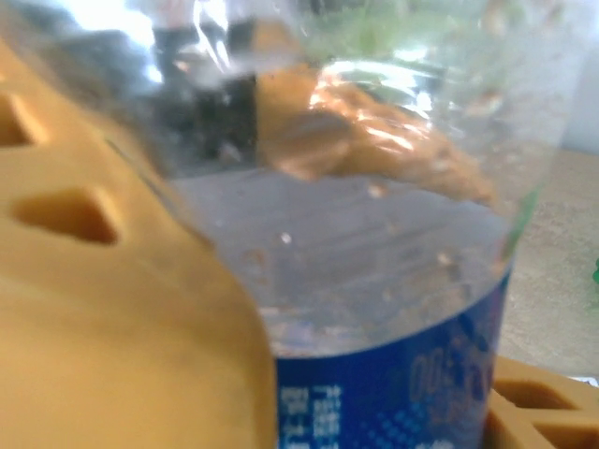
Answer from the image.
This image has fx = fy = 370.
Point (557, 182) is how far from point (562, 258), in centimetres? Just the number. 14.1
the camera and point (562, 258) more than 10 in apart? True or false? True.
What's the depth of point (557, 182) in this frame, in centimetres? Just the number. 52.9
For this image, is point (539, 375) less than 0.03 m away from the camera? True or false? False.
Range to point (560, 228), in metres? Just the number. 0.476
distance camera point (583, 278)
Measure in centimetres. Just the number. 42.1
